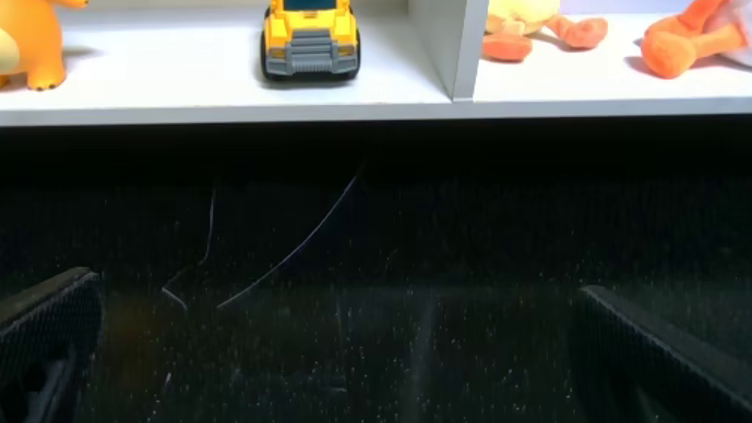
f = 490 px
Counting only the direction the gripper points, the yellow toy truck is ahead of the jaw tips by 0.219 metres.
